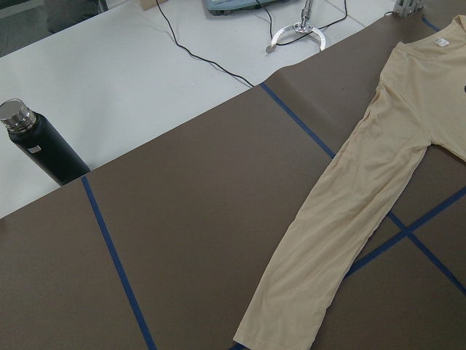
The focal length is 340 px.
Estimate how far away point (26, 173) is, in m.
0.785
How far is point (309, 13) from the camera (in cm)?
94.5
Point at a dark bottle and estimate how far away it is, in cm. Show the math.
Pixel: (31, 131)
Edges: (27, 155), (54, 128)
Size in pixels = √((54 − 27)² + (155 − 128)²) = 38 px
Actual size ≈ 6.8 cm
Distance = focal length × actual size ÷ size in pixels = 340 × 6.8 ÷ 38 = 60.8 cm
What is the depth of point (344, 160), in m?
0.585
